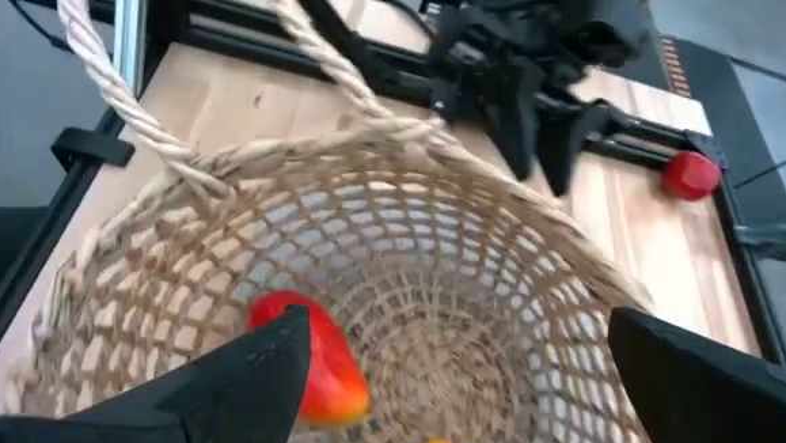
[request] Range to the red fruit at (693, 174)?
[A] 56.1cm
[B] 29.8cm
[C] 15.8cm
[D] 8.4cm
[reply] [A]
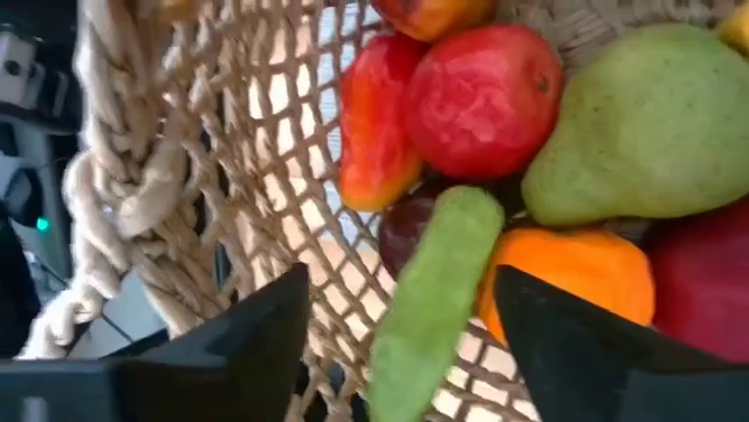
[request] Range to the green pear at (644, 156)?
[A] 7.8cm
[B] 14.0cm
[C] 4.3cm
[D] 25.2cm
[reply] [B]
